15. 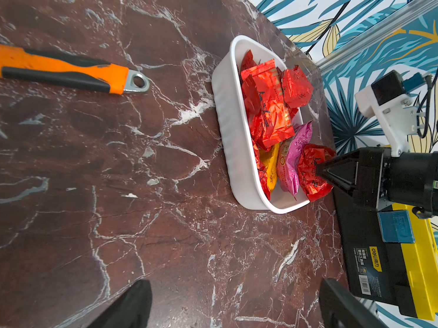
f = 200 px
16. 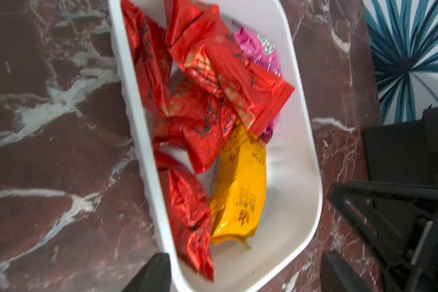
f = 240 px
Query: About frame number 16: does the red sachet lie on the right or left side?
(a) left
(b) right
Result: (a)
